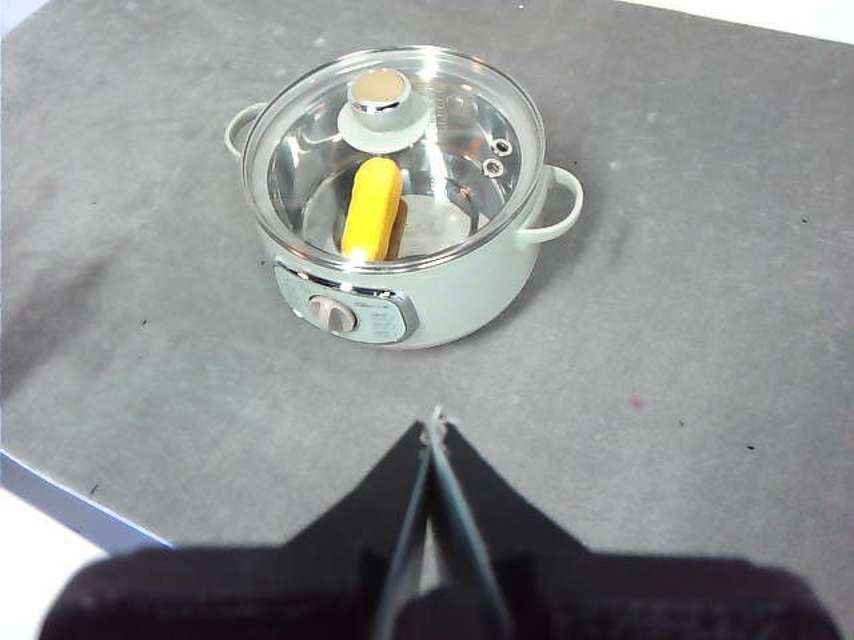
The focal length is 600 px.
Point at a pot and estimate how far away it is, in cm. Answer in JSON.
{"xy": [356, 119], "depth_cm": 44.7}
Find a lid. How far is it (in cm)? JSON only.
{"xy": [307, 156], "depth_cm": 53.5}
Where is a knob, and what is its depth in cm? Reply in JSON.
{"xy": [334, 314], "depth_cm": 45.4}
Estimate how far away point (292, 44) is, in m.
0.766
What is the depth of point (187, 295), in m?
0.583
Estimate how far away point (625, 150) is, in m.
0.634
